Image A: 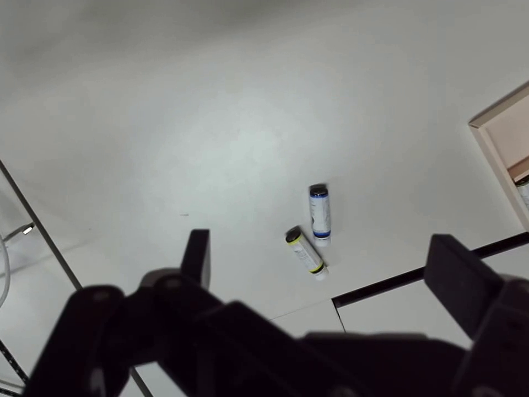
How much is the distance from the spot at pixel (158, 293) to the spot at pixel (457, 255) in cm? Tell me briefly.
My estimate is 10.1 cm.

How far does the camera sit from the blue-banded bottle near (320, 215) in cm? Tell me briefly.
Estimated at 54.2 cm.

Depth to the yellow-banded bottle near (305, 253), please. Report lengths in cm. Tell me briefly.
Approximately 56.6 cm.

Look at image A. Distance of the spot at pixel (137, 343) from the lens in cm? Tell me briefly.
About 11.1 cm.

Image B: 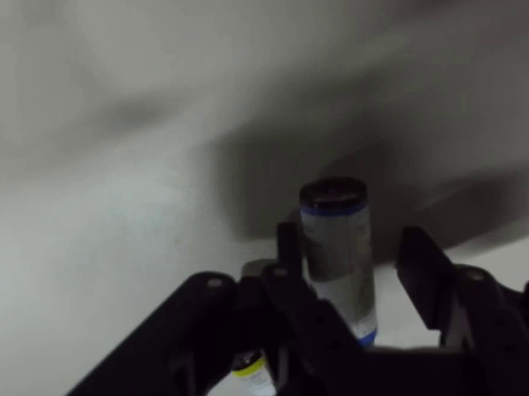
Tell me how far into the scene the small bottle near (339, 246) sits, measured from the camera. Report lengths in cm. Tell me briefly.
15.2 cm.

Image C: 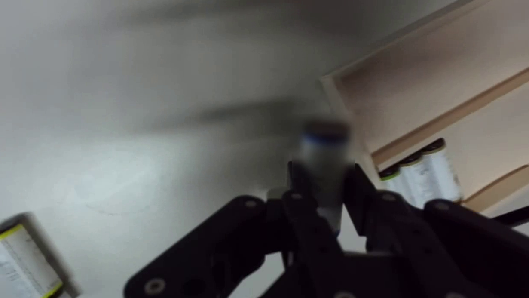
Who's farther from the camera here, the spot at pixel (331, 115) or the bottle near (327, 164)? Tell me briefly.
The farther one is the spot at pixel (331, 115).

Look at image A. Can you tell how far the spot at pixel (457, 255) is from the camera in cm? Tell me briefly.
Roughly 14.3 cm.

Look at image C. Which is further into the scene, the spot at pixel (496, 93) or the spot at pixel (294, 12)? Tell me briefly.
It would be the spot at pixel (496, 93).

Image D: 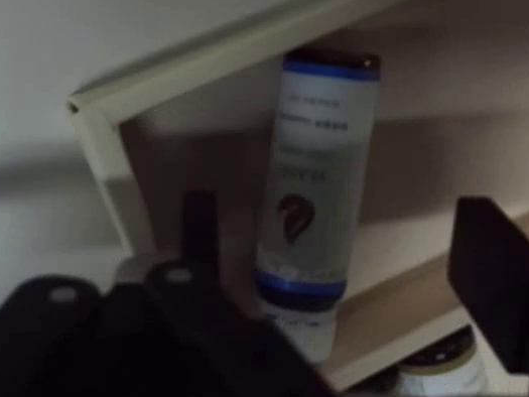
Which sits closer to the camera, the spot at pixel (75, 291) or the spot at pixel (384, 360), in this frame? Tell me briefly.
The spot at pixel (75, 291).

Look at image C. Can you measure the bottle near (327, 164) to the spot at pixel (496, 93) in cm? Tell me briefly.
Approximately 24.9 cm.

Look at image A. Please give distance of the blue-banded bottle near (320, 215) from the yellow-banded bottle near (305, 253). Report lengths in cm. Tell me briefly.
It's about 6.1 cm.

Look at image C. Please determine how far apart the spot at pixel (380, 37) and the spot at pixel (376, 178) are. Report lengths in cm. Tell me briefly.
Roughly 12.3 cm in a straight line.

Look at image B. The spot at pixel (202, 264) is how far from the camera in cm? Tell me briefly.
Close to 17.9 cm.

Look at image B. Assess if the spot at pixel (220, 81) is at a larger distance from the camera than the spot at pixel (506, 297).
Yes.

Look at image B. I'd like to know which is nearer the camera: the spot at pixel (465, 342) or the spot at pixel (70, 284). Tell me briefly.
The spot at pixel (465, 342).

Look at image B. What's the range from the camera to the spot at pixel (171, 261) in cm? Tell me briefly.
Close to 17.8 cm.

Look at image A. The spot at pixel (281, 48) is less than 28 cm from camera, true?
No.

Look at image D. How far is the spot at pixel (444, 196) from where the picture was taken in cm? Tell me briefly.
Close to 22.1 cm.

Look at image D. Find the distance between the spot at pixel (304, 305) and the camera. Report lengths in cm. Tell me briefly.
The camera is 18.5 cm from the spot at pixel (304, 305).

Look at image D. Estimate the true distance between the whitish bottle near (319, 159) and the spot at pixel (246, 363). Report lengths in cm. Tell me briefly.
Somewhere around 9.0 cm.

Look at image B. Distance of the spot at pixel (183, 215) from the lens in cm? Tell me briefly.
17.2 cm, roughly.

